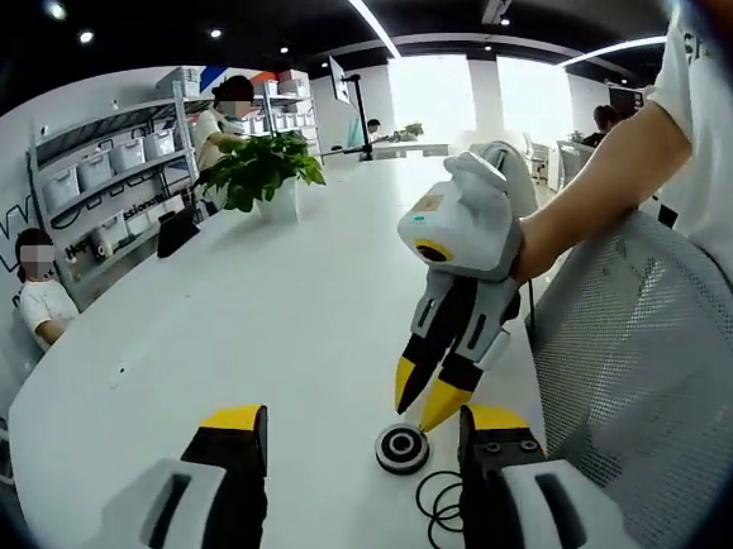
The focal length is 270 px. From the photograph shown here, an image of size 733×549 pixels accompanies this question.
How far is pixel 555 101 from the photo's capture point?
3.373m

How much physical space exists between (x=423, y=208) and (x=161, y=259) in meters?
0.994

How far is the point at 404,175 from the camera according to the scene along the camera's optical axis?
119.3 cm

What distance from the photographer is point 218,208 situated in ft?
4.315

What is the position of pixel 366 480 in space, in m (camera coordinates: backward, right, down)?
(-0.169, -0.001, 0.165)

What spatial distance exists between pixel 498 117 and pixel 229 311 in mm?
5548

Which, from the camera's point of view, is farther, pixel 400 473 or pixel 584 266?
pixel 584 266

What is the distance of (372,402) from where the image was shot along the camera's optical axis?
0.237 metres

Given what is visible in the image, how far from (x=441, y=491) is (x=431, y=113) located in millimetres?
5365

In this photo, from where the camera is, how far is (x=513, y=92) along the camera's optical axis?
12.162ft

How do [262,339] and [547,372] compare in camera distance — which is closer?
[547,372]

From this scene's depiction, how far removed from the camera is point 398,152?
3.361 meters

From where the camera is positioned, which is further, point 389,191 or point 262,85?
point 262,85

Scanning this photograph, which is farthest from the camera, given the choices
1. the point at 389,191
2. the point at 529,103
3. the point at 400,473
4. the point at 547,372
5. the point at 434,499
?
the point at 529,103

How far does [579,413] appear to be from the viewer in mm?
161

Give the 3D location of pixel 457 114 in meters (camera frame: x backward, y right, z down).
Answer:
(-4.210, 1.685, -3.053)

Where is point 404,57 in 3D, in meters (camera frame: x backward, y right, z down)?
(-3.875, 0.683, -4.203)

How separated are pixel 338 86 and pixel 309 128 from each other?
269.0 cm

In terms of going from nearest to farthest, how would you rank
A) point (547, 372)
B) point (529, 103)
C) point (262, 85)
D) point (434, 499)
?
point (434, 499) → point (547, 372) → point (262, 85) → point (529, 103)

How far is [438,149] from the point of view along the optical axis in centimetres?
372.4

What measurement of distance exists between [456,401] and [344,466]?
10.9cm

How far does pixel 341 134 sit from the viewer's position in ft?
15.453

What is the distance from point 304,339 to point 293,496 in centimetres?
20.0
